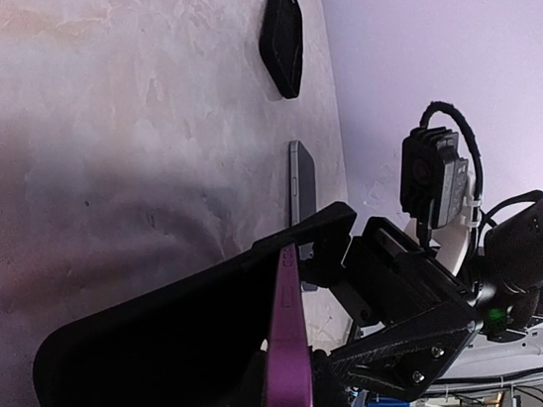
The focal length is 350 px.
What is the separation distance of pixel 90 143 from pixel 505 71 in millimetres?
757

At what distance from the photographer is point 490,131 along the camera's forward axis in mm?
610

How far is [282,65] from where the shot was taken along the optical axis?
0.316 meters

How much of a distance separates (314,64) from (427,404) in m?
1.330

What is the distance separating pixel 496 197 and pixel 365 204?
29.0cm

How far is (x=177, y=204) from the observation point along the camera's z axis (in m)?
0.164

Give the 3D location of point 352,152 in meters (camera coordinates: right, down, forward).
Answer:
(0.170, -0.106, 0.722)

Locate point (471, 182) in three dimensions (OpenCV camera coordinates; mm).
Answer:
(111, -11, 174)

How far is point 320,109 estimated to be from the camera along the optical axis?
49.2 cm

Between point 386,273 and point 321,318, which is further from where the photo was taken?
point 321,318

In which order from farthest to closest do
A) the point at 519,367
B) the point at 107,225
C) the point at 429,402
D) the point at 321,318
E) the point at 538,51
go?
1. the point at 429,402
2. the point at 519,367
3. the point at 538,51
4. the point at 321,318
5. the point at 107,225

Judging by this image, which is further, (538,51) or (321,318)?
(538,51)

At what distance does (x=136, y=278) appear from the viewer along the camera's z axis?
0.133 metres

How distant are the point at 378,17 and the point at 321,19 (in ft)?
0.538

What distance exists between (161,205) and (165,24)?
92 millimetres

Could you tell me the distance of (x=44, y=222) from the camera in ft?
0.310

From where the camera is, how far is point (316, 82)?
0.478m

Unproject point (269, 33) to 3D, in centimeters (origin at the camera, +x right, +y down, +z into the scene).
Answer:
(-0.3, -14.8, 28.1)

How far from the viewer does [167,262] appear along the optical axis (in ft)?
0.504

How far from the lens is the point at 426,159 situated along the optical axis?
173 millimetres

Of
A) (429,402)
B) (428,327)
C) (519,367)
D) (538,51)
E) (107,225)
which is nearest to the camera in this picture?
(107,225)

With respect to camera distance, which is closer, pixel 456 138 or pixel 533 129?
pixel 456 138

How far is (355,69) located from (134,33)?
63.7 cm
